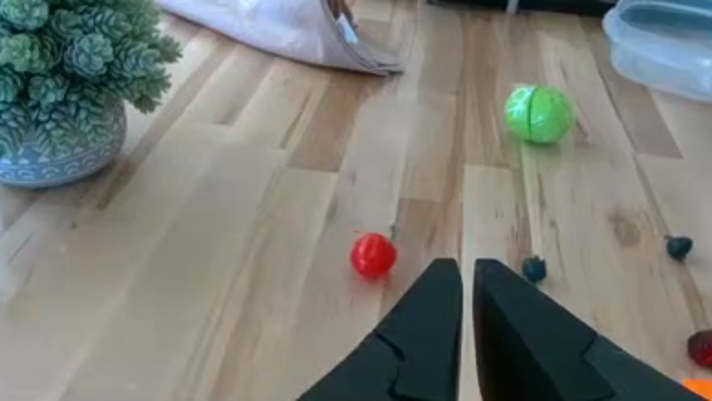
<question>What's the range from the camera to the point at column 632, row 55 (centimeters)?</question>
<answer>I'd estimate 54.6 centimeters.</answer>
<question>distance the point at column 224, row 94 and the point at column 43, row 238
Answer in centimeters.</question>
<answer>I get 19.4 centimeters.</answer>
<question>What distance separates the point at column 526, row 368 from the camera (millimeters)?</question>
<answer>It's about 71 millimeters away.</answer>
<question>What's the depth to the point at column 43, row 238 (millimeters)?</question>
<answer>The depth is 366 millimeters.</answer>
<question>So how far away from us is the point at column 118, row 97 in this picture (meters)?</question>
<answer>Maybe 0.372 meters.</answer>
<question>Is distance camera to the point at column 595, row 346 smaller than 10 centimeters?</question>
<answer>Yes.</answer>
